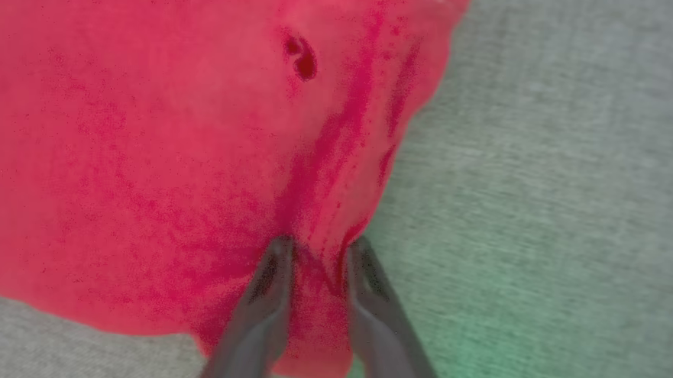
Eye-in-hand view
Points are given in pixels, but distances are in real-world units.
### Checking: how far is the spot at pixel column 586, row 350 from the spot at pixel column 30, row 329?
about 15 cm

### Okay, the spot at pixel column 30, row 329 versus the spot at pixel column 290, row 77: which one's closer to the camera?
the spot at pixel column 290, row 77

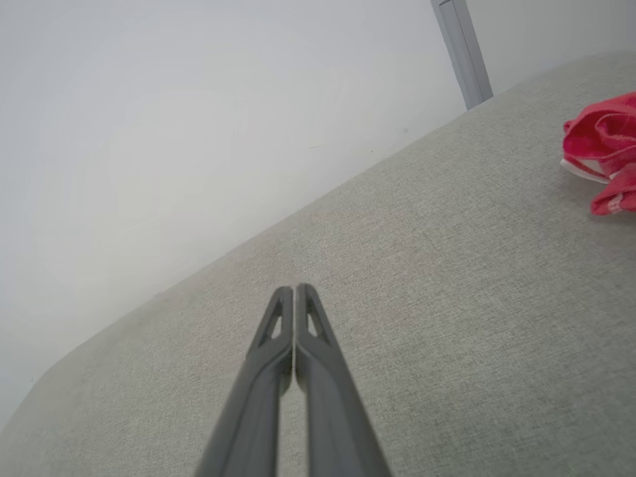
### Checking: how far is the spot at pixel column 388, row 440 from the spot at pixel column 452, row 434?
about 3 cm

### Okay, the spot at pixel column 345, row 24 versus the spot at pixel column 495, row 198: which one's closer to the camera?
the spot at pixel column 495, row 198

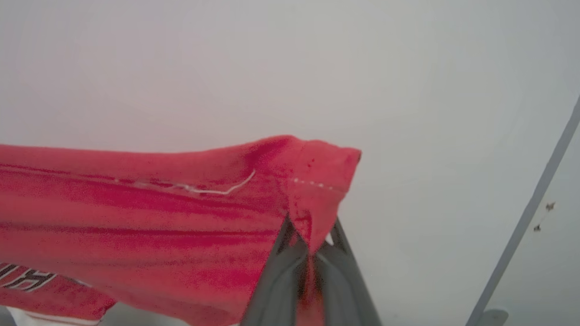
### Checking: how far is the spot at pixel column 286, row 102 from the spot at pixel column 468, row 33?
about 19 cm

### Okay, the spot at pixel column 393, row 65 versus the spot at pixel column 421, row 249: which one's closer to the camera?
the spot at pixel column 393, row 65

